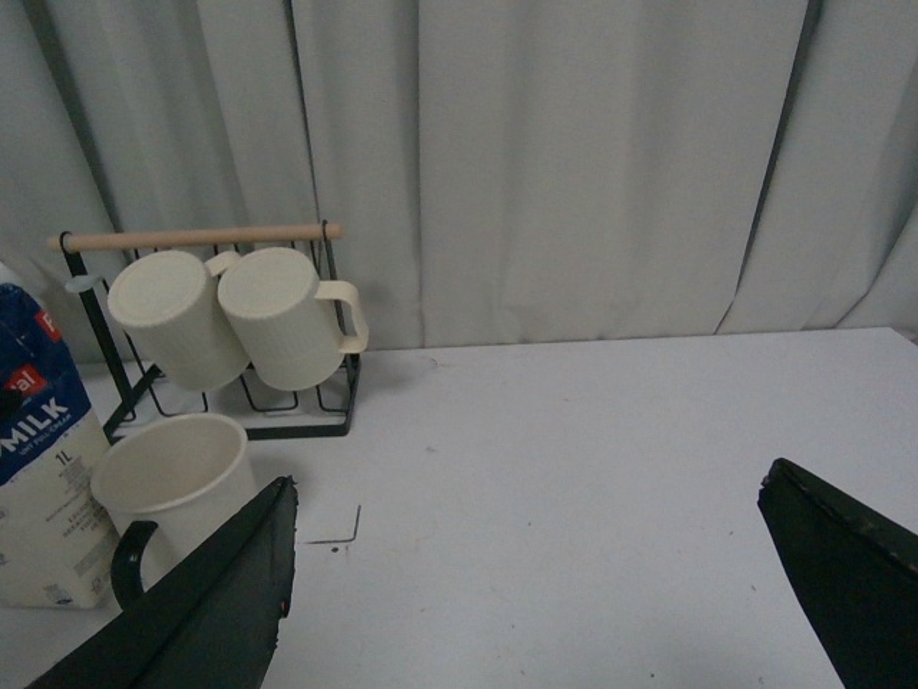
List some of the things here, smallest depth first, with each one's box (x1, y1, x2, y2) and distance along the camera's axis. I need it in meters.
1. milk carton: [0, 284, 118, 607]; 0.336 m
2. white mug: [90, 413, 258, 587]; 0.421 m
3. white mug: [108, 250, 250, 392]; 0.426 m
4. white mug: [218, 247, 369, 390]; 0.428 m
5. black wire dish rack: [49, 221, 361, 442]; 0.554 m

